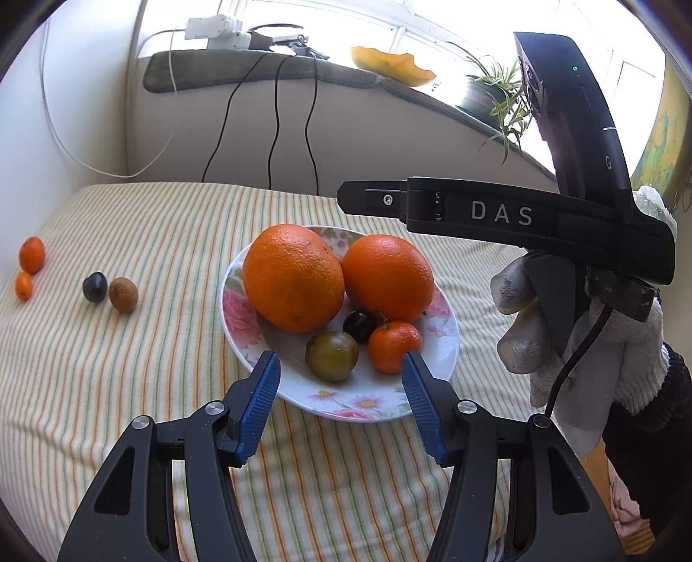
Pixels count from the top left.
**Question:** Tell me the distance from the viewpoint to the loose brown fruit at x=123, y=295.
**Answer:** 147 mm

**Question:** Looking at this photo, what's the depth of the dark plum at x=358, y=324?
**Answer:** 189 mm

**Question:** In this picture, how far from the camera is the point at x=331, y=270?
**Answer:** 160 mm

**Question:** the depth at the padded windowsill at x=259, y=71?
**Answer:** 313 mm

**Question:** Using depth, how far is the point at x=161, y=186 from the small mandarin at x=395, y=347?
**Answer:** 341 mm

**Question:** So how far away from us is the striped cloth at x=129, y=389 in this picture?
**Answer:** 121 mm

